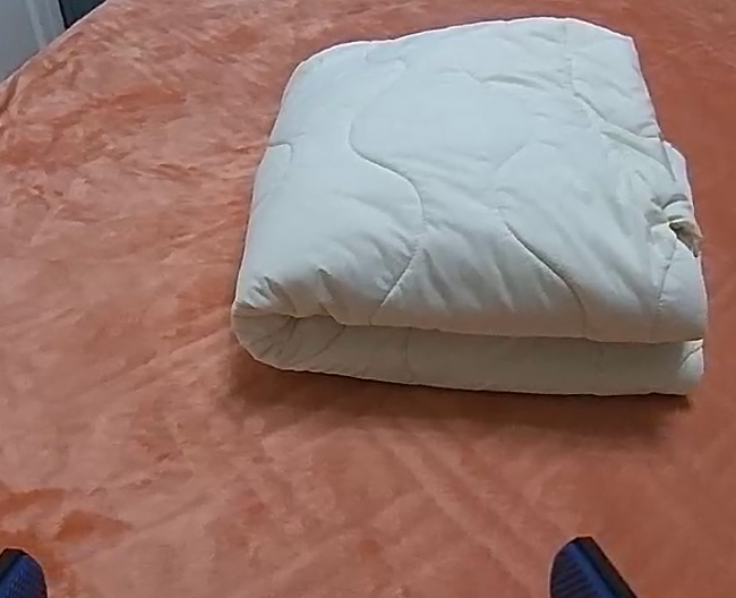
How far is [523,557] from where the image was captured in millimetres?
314

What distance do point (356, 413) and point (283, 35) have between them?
2.017 feet

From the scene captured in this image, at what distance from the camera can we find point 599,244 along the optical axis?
0.33 meters

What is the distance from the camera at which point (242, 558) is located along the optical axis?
1.025 ft

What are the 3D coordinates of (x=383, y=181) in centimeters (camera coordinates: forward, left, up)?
(36.4, -0.9, 6.1)

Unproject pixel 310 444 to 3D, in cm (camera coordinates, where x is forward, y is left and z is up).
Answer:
(36.7, 3.0, -7.7)

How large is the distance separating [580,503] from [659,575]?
57mm

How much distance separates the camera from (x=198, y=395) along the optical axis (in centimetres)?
39.2

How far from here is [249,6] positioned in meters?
0.95

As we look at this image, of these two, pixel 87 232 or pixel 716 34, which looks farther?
pixel 716 34

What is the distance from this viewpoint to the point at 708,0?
1056mm

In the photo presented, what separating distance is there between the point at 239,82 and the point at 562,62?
400mm

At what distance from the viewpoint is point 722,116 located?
0.69 metres

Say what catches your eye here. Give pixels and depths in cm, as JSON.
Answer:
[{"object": "orange bed cover", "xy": [296, 524], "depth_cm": 32.9}, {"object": "cream quilted comforter", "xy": [477, 207], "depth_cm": 34.5}]

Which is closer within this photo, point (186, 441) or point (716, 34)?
point (186, 441)

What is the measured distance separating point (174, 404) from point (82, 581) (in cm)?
12.0

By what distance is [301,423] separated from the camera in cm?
37.8

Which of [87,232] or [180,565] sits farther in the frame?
[87,232]
